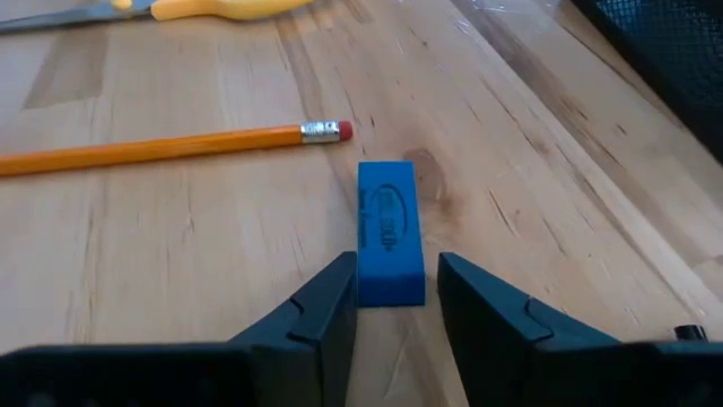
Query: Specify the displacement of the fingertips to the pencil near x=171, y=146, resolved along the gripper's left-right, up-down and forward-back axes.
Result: Left by 8.5 cm, up by 2.8 cm and forward by 4.0 cm
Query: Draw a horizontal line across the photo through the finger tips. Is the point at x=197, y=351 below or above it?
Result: Below
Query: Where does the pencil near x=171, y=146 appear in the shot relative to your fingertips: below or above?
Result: Above
